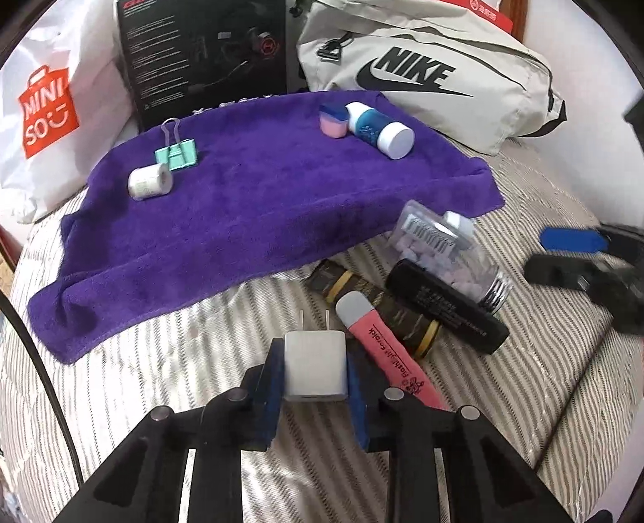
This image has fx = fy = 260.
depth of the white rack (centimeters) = not in this picture
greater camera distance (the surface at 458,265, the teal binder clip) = teal binder clip
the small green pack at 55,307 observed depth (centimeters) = no small green pack in view
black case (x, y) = 447,308
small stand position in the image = can't see any small stand
